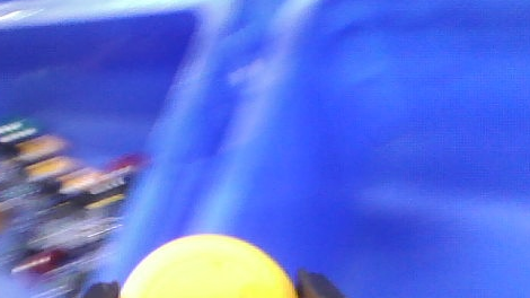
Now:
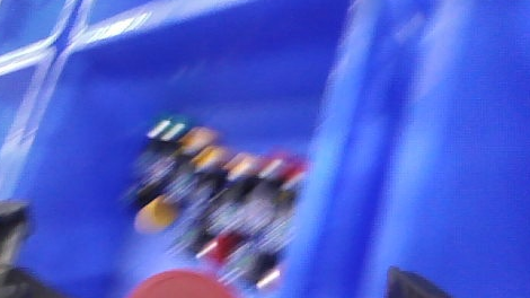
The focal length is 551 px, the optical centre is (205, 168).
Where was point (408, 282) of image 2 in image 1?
on the gripper
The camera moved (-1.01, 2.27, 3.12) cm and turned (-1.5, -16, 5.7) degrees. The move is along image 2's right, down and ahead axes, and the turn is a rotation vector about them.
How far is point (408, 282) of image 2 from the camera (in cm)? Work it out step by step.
Same point in image 1: it moves with the camera, so can't triangulate
Estimated depth ≈ 10.7 cm
